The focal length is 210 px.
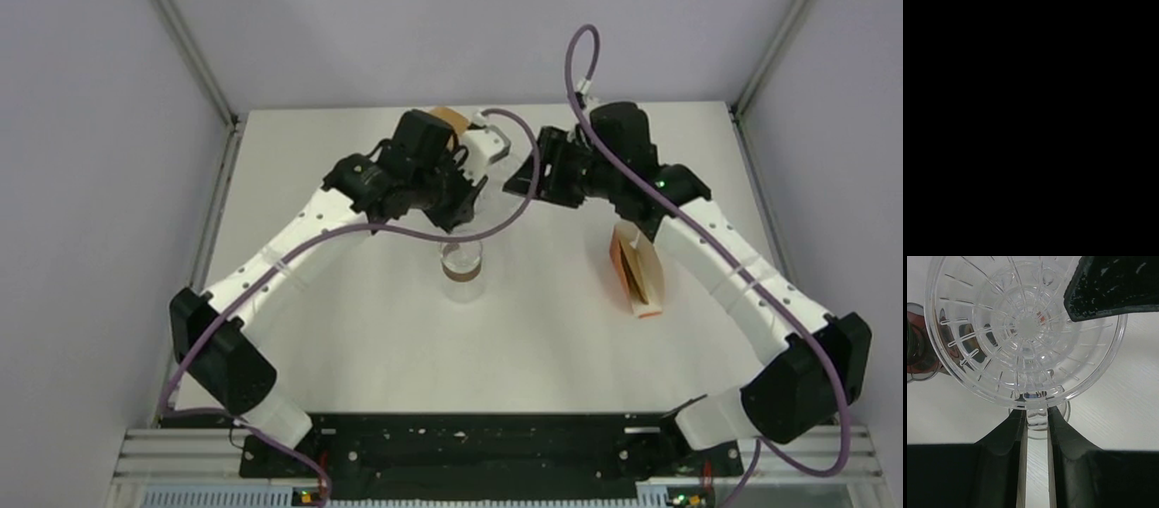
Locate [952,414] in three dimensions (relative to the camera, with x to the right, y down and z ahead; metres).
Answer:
(-0.152, 0.061, 0.387)

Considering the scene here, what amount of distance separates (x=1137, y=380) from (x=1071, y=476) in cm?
35.1

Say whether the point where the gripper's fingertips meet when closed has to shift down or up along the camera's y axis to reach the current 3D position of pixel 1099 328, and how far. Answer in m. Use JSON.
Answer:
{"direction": "up", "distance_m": 0.052}

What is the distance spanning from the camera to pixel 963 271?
11.4cm

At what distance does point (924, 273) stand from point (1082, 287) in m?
0.397

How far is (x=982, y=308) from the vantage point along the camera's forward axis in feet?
0.439

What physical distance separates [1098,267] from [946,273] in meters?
0.078

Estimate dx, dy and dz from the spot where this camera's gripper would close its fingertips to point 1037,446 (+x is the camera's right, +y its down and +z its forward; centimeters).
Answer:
(0.4, 9.9, 22.9)

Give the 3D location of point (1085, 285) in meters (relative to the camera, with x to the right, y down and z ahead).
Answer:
(0.021, -0.038, 0.081)

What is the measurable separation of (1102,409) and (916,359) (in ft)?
0.975

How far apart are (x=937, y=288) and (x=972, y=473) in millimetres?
103

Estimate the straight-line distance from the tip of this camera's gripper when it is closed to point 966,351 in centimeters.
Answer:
6.3

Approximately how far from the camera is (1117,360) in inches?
13.98

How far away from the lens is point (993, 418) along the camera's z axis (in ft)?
1.250

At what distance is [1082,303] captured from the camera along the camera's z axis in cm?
8.7

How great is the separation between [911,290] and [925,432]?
10.50 inches

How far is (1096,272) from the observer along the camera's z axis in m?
0.076

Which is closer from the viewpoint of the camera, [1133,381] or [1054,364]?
[1054,364]

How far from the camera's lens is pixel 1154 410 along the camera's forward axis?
0.356m

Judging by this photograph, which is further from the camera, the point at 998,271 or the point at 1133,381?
the point at 1133,381

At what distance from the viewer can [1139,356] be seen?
35.2 cm

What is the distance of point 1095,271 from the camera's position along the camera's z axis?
0.076 metres

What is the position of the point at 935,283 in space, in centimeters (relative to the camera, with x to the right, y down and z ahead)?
(-5.0, -5.0, 10.4)

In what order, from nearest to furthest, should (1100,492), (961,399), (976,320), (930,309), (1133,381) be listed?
(1100,492)
(930,309)
(976,320)
(1133,381)
(961,399)

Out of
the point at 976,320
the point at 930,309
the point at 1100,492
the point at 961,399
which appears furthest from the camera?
the point at 961,399

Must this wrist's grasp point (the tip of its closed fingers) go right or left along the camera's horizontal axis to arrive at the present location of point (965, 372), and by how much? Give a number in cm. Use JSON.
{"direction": "left", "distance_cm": 4.2}
